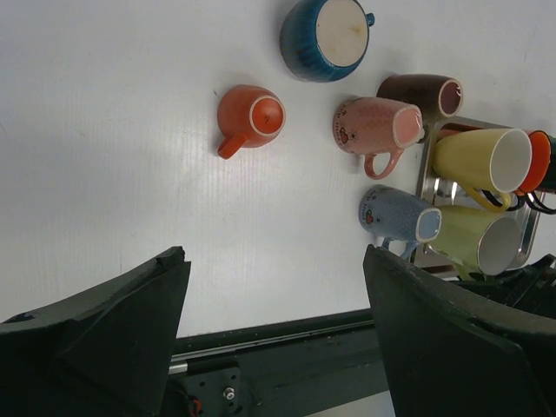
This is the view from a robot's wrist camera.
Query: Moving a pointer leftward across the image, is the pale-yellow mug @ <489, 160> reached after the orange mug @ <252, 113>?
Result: no
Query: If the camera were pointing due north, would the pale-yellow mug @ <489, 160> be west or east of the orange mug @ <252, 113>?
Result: east
